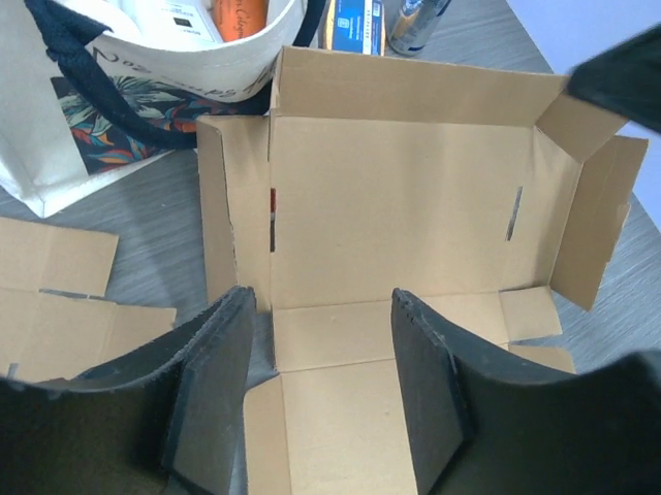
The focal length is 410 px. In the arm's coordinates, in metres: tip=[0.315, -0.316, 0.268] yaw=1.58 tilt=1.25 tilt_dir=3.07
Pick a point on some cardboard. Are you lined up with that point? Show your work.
Cardboard: pixel (56, 335)
Where the gripper would land if lowered straight down: (262, 362)
Error right in the picture ≈ -0.174 m
Error up in the picture ≈ 0.019 m
Picture right, in the arm's axes = (cos(yaw), sin(yaw)) = (cos(1.58), sin(1.58)) = (-0.009, 1.000)
Picture up, in the arm's axes = (-sin(yaw), cos(yaw)) = (-1.000, -0.009)
Move = error right × picture right + error up × picture up = -0.174 × (-0.009, 1.000) + 0.019 × (-1.000, -0.009) = (-0.017, -0.174) m
Goal = tip + move = (0.315, -0.316) + (-0.017, -0.174) = (0.298, -0.490) m
Length of the move = √((-0.017)² + (-0.174)²) = 0.175 m
Lined up (within 0.02 m)? 0.175 ≥ 0.02, so no
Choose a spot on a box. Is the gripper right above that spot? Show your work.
Box: pixel (469, 188)
Where the gripper would land if lowered straight down: (262, 362)
Error right in the picture ≈ 0.186 m
Error up in the picture ≈ 0.161 m
Picture right, in the arm's axes = (cos(yaw), sin(yaw)) = (cos(1.58), sin(1.58)) = (-0.009, 1.000)
Picture up, in the arm's axes = (-sin(yaw), cos(yaw)) = (-1.000, -0.009)
Move = error right × picture right + error up × picture up = 0.186 × (-0.009, 1.000) + 0.161 × (-1.000, -0.009) = (-0.163, 0.185) m
Goal = tip + move = (0.315, -0.316) + (-0.163, 0.185) = (0.152, -0.131) m
Length of the move = √((-0.163)² + 0.185²) = 0.247 m
Lined up (within 0.02 m)? 0.247 ≥ 0.02, so no
